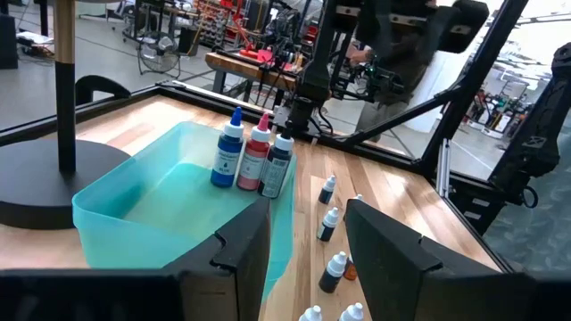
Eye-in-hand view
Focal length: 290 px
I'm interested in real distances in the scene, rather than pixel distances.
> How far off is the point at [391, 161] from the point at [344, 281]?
Approx. 50.9 cm
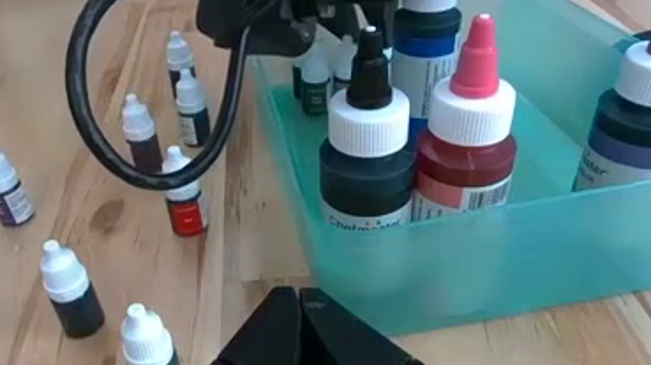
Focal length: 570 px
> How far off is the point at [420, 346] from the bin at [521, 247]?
Approx. 5.6 cm
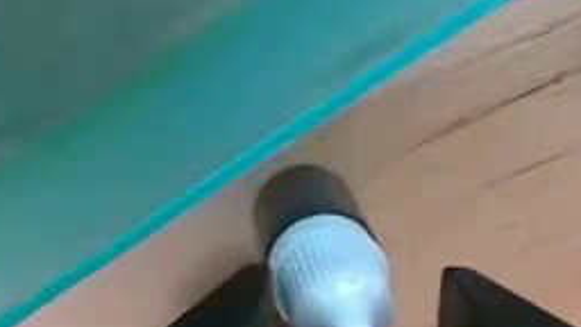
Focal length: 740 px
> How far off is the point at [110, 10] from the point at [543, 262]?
Approx. 9.5 cm
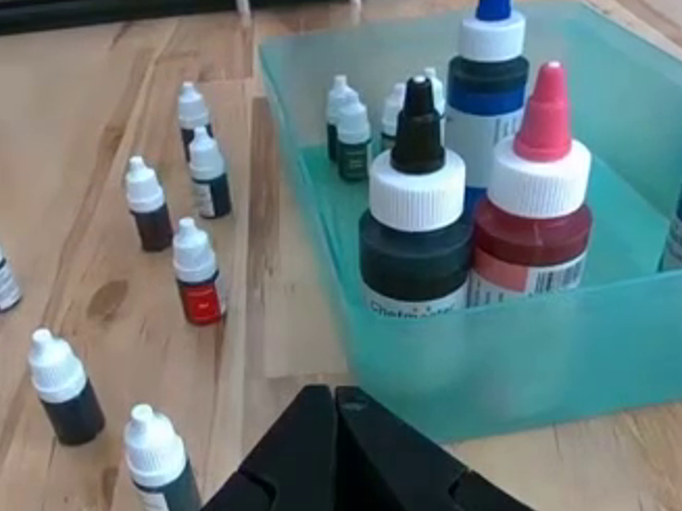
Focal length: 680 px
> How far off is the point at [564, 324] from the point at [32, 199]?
Approx. 31.4 cm
